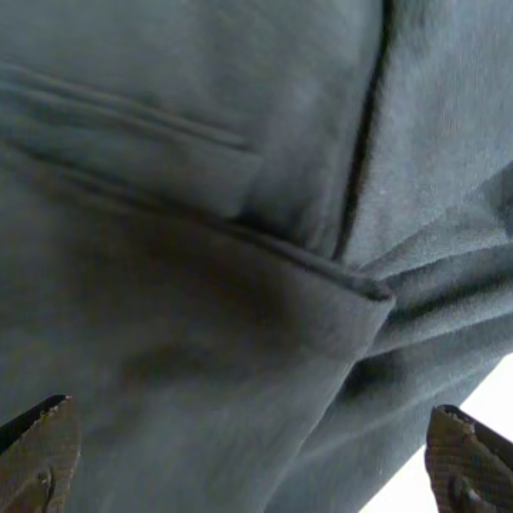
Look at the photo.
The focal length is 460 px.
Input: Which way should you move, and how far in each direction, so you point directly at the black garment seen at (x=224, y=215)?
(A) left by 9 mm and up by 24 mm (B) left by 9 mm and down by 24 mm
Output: A
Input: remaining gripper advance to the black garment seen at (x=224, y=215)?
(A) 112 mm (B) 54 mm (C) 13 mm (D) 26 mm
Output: B
